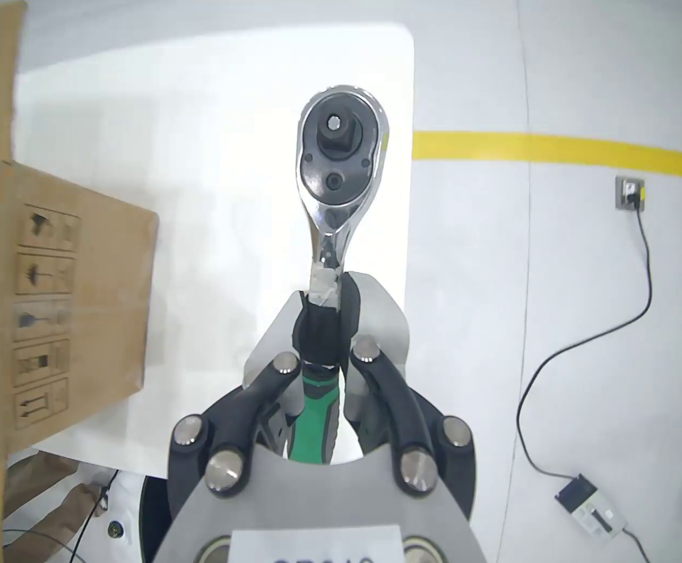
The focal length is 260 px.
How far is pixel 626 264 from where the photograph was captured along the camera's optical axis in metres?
0.83

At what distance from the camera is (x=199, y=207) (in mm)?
322

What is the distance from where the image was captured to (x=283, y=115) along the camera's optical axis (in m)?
0.31

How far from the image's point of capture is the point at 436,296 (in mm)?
867

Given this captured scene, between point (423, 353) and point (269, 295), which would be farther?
point (423, 353)

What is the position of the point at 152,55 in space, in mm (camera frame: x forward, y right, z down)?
(319, -253, -304)

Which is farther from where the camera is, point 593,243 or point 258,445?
point 593,243

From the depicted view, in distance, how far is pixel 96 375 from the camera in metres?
0.26

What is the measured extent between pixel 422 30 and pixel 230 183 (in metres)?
1.10

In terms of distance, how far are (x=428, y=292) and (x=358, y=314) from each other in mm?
822

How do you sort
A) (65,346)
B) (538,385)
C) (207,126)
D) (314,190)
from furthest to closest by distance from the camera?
(538,385)
(207,126)
(65,346)
(314,190)

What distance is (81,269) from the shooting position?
0.739 ft

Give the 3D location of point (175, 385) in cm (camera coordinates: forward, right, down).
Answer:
(32.9, -21.2, 13.6)

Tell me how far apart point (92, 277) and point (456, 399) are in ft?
3.11

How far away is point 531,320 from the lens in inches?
33.15

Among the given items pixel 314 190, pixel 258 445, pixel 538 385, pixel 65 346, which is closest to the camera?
pixel 258 445

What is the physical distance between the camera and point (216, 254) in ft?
1.06

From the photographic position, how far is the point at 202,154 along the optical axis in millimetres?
319

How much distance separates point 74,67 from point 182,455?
1.853 feet

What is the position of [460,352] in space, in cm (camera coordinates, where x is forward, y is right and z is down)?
(85.1, 39.0, 23.7)

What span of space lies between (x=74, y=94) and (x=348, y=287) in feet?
1.70

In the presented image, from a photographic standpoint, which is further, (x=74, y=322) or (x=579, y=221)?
(x=579, y=221)

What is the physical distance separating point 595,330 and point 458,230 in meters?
0.56
